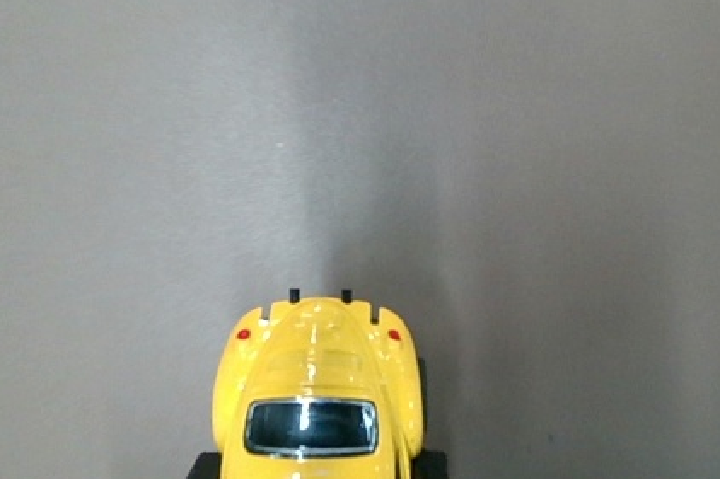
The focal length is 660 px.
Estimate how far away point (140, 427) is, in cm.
25.0
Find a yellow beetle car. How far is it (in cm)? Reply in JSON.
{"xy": [318, 391], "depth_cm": 13.2}
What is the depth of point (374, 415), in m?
0.132
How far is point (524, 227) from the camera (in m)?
0.246
